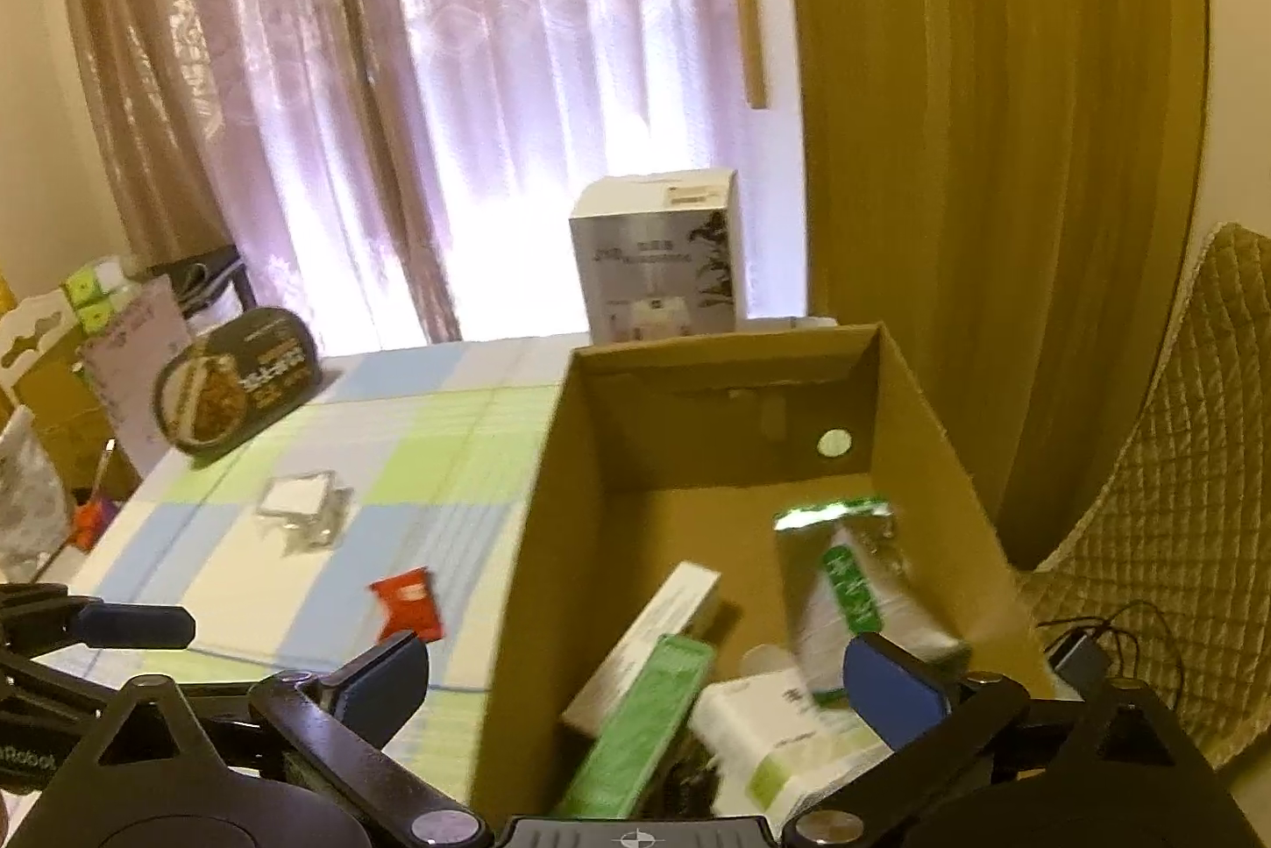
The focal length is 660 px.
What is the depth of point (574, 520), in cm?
40.4
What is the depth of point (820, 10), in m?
0.480
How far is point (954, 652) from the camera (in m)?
0.282
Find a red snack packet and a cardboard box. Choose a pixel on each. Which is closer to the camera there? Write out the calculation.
Red snack packet: pixel (407, 595), depth ≈ 43.4 cm
Cardboard box: pixel (655, 239), depth ≈ 50.8 cm
Compare the depths: 43.4 < 50.8
Closer: red snack packet
